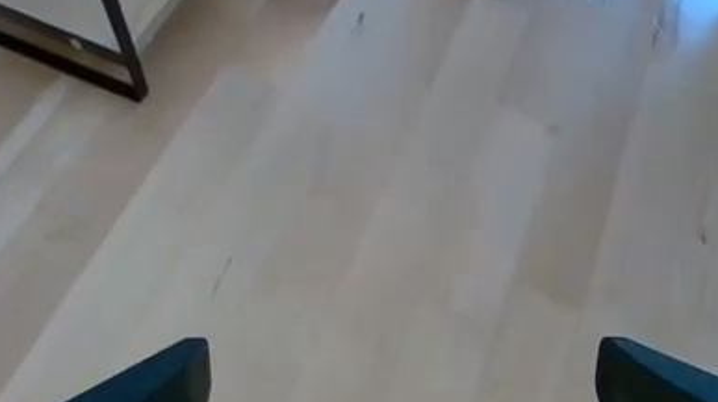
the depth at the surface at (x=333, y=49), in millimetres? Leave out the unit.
449
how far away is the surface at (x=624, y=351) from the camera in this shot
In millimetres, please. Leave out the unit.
97
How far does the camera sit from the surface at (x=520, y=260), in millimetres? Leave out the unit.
379
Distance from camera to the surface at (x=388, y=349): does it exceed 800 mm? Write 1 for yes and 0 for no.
0
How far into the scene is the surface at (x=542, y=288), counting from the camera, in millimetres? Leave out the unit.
371
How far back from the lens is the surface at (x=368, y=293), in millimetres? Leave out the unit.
356
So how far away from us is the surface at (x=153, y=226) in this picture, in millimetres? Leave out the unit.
362
